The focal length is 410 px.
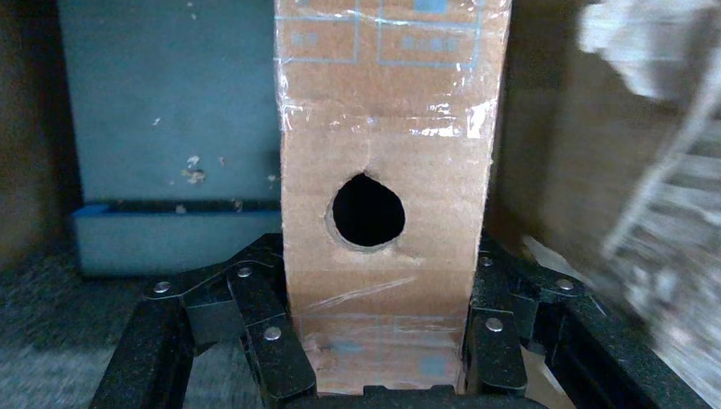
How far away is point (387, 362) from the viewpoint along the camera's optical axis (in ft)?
0.385

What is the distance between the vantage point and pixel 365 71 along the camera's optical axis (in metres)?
0.090

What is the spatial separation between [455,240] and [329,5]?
63 millimetres

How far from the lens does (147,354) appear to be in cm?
8.6

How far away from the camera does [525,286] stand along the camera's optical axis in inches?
4.51

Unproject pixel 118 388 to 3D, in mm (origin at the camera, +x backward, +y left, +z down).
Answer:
(-77, 47, 35)

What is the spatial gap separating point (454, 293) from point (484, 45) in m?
0.062

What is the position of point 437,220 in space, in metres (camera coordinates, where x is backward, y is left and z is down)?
(-0.102, -0.019, 0.004)

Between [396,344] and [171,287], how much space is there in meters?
0.064

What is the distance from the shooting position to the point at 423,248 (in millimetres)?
105

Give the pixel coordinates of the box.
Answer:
(388,160)

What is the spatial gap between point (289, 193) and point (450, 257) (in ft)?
0.146

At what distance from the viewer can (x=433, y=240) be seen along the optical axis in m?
0.104

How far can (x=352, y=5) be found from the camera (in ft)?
0.284

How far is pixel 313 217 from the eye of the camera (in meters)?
0.102
